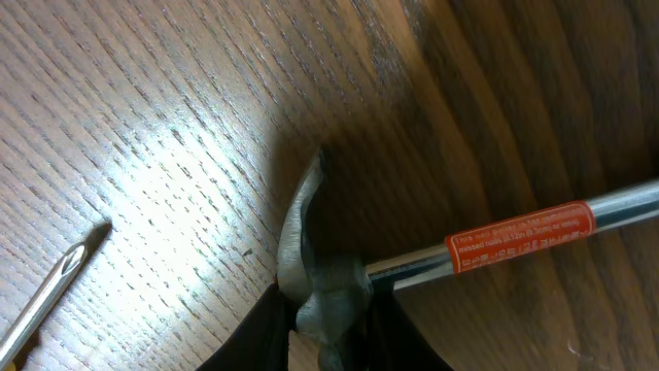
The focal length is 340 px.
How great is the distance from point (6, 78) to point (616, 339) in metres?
0.19

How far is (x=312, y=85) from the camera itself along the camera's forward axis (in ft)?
0.25

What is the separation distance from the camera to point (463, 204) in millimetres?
90

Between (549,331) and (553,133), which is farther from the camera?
(549,331)

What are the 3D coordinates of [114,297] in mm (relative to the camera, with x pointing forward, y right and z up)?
(95, -62, -32)

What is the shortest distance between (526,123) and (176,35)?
0.09 m

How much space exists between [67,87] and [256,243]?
5.7 centimetres

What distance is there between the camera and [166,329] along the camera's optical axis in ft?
0.33

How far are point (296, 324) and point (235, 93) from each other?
5.8 cm

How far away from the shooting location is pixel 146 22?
0.233ft

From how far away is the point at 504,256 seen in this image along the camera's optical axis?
0.275 ft

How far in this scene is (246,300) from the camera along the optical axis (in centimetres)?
9.8

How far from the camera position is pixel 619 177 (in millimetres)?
89

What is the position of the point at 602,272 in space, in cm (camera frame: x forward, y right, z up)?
(10.0, 8.2, -2.6)

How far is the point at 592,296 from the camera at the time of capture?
10.3 cm

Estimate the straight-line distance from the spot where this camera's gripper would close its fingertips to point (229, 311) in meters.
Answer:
0.03

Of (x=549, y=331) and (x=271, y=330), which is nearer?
(x=271, y=330)

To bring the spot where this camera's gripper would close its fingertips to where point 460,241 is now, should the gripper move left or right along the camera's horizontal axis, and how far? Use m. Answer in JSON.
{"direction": "right", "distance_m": 0.033}

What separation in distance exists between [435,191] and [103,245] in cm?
9.0

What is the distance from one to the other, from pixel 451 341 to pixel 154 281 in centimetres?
9.2

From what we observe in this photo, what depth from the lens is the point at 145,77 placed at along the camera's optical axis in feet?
0.25

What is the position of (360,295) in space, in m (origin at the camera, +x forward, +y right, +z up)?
(0.081, 0.007, -0.026)

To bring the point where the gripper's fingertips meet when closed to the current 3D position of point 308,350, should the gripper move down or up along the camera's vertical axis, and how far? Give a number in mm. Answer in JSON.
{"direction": "down", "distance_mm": 18}

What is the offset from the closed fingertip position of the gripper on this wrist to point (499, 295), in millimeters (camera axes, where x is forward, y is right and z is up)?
(6, 52, 0)
